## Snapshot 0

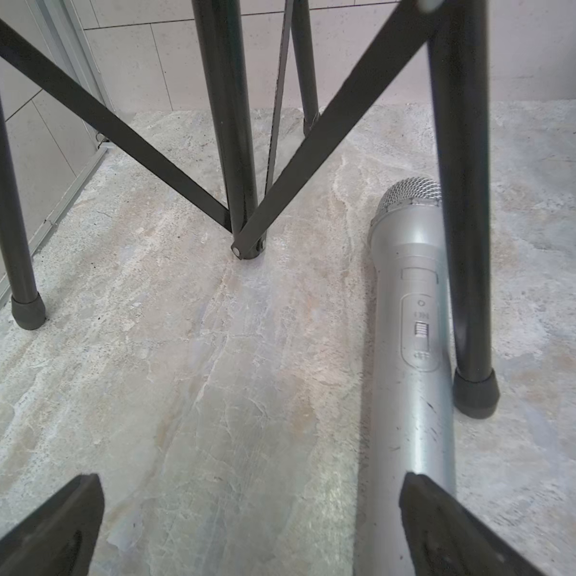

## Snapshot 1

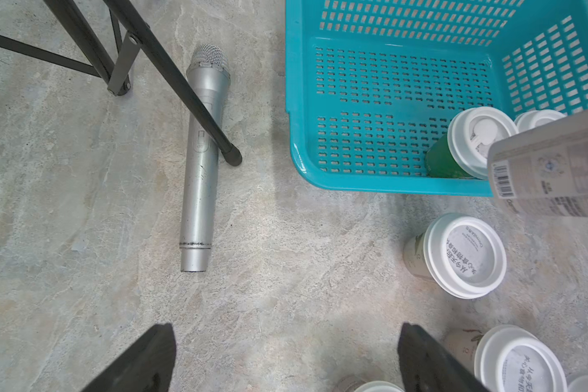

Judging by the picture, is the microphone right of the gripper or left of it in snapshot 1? Left
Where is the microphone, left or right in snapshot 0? Right
